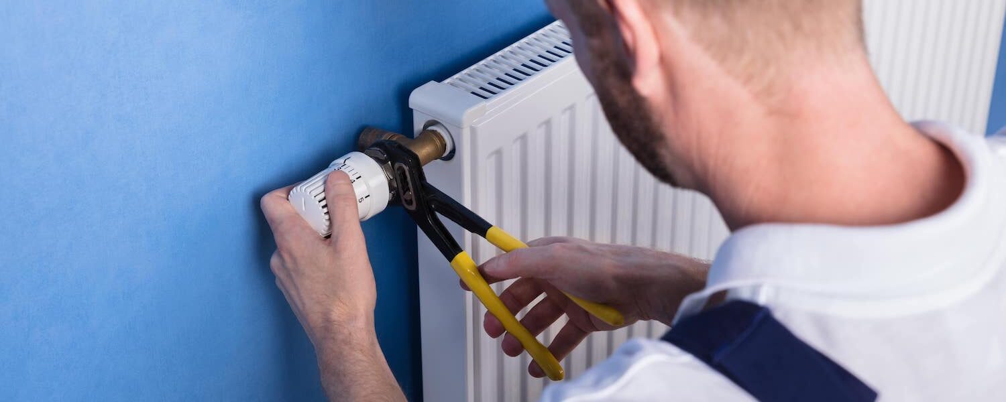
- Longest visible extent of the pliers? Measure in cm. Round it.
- 22 centimeters.
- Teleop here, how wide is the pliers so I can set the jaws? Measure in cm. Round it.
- 4 centimeters.
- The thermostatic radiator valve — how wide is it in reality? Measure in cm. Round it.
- 6 centimeters.
